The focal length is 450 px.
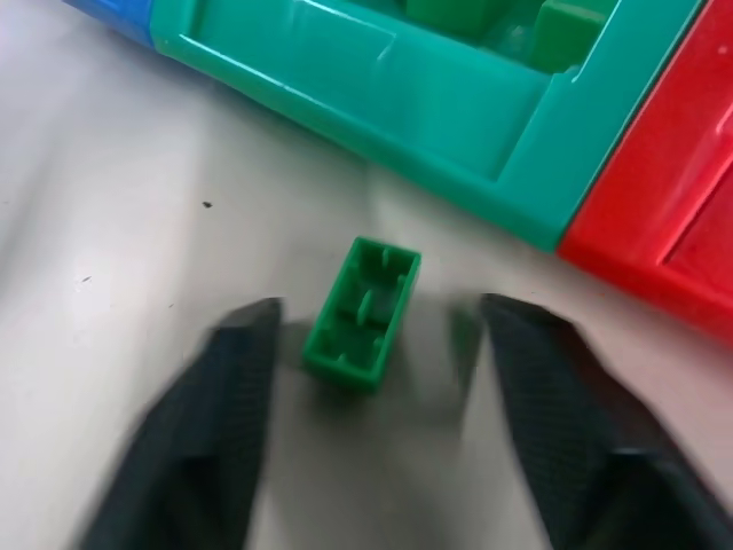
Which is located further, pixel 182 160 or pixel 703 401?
pixel 182 160

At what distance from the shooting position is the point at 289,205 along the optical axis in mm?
129

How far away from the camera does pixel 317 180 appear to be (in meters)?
0.13

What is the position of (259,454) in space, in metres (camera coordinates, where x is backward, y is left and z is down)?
(-0.082, 0.018, 0.033)

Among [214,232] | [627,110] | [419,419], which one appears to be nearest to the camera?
[627,110]

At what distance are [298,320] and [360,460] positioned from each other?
0.04m

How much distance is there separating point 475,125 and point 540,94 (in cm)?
1.2

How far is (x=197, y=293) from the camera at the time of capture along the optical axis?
4.58 inches

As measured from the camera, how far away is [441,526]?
0.272 feet

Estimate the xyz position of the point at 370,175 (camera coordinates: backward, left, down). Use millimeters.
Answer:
(-132, -3, -29)

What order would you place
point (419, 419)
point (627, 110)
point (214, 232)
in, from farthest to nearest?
point (214, 232), point (419, 419), point (627, 110)

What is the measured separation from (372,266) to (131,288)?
0.214 ft

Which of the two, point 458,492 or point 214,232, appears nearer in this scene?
point 458,492

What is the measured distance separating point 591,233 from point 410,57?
0.156 feet

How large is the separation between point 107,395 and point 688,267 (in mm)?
118

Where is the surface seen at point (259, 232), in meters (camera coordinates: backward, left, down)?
(-0.125, 0.028, -0.012)

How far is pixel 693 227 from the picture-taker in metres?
0.07

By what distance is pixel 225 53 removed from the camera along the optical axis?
0.11m

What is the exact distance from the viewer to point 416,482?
8.8 cm

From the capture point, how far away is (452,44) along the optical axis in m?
0.09

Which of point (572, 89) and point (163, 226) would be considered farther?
point (163, 226)

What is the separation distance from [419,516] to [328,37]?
98 millimetres

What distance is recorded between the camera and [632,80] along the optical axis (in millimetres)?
73
